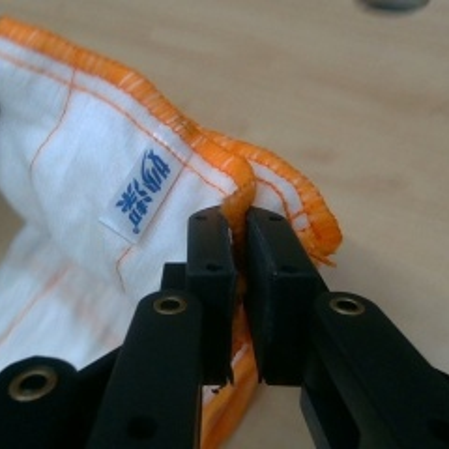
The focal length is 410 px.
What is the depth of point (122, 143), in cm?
10.5
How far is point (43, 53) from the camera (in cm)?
11.2
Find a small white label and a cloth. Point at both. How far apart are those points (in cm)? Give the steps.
Small white label: pixel (135, 202), depth ≈ 10.2 cm
Cloth: pixel (107, 167), depth ≈ 10.5 cm
Gap in the image plane ≈ 1.2 cm
Depth gap = 10.5 − 10.2 = 0.3 cm
Total distance = √(gap in the image plane² + depth gap²) = √(1.2² + 0.3²) = 1.2 cm
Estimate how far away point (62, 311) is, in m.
0.172
